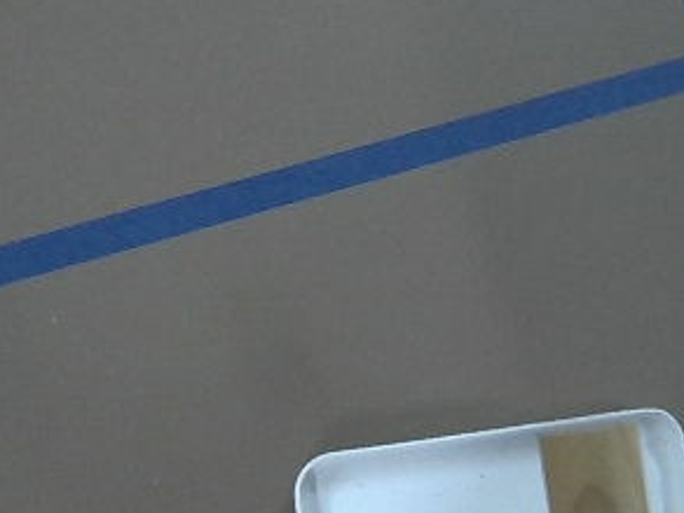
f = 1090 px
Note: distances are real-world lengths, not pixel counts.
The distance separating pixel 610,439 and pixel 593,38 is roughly 18.9 centimetres.
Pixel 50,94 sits 29.5 centimetres from the camera.
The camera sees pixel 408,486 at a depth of 28.4 centimetres.
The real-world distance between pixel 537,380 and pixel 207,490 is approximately 9.3 centimetres.
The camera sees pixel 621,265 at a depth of 30.3 centimetres.
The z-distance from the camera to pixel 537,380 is 29.5 centimetres.
